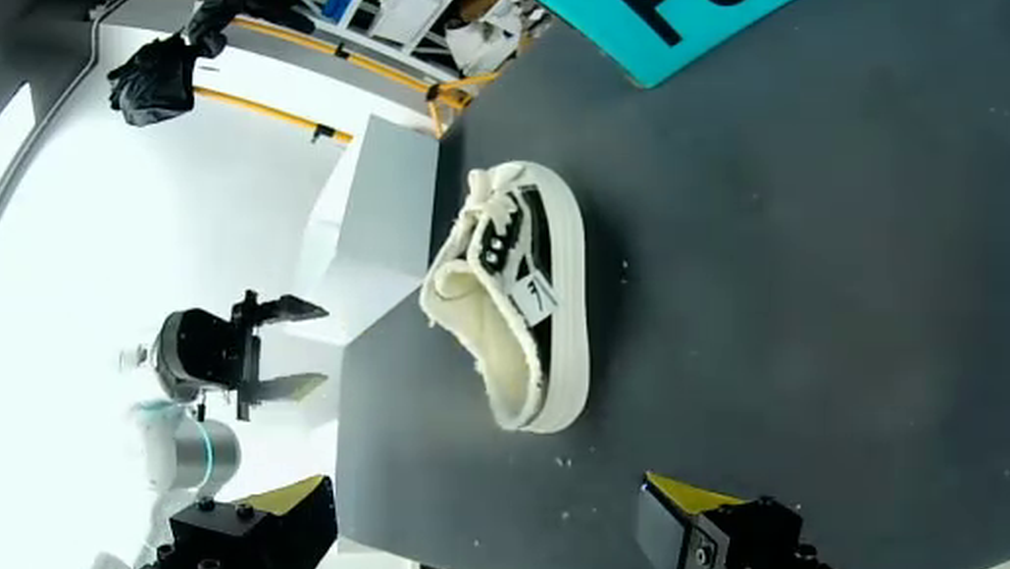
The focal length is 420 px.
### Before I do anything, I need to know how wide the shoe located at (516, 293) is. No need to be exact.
138mm

